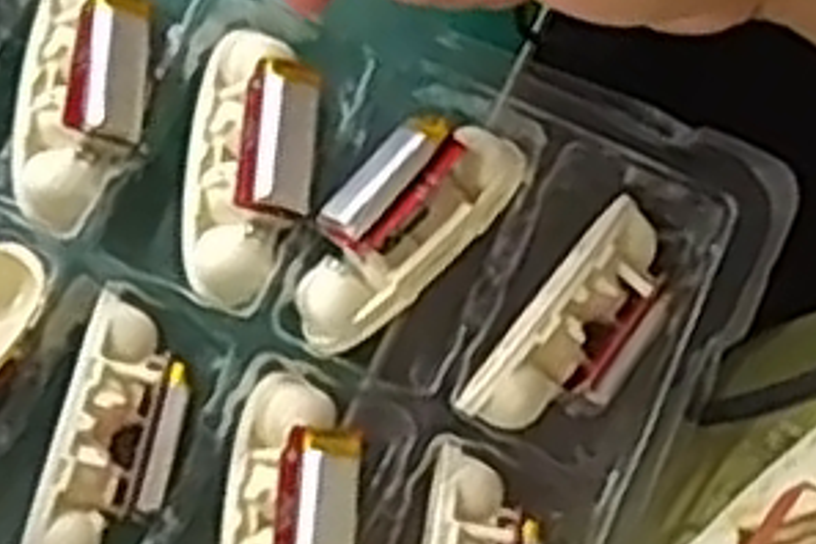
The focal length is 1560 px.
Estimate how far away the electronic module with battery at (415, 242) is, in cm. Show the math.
Edge pixels: (512, 139), (304, 346)
Actual size: about 6.7 cm
Size in the image = sqrt((512 - 304)^2 + (346 - 139)^2) = 293 px
Depth = focal length * actual size / size in the image = 1560 * 6.7 / 293 = 35.7 cm
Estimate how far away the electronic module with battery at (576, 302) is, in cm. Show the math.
Edge pixels: (637, 203), (466, 420)
Actual size: about 6.3 cm
Size in the image = sqrt((637 - 466)^2 + (420 - 203)^2) = 276 px
Depth = focal length * actual size / size in the image = 1560 * 6.3 / 276 = 35.6 cm
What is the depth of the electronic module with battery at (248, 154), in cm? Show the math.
Edge pixels: (264, 31), (233, 314)
Actual size: about 6.5 cm
Size in the image = sqrt((264 - 233)^2 + (314 - 31)^2) = 285 px
Depth = focal length * actual size / size in the image = 1560 * 6.5 / 285 = 35.6 cm
